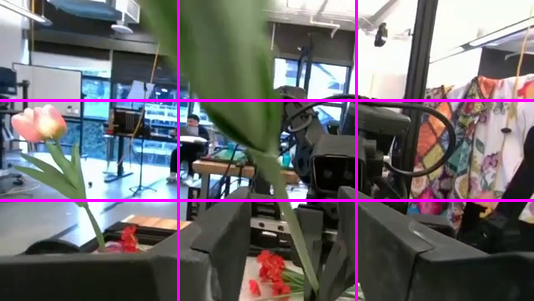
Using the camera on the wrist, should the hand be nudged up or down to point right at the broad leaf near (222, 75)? up
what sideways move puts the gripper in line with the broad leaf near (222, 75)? 1.9 centimetres to the left
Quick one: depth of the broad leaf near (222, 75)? 5.3 centimetres
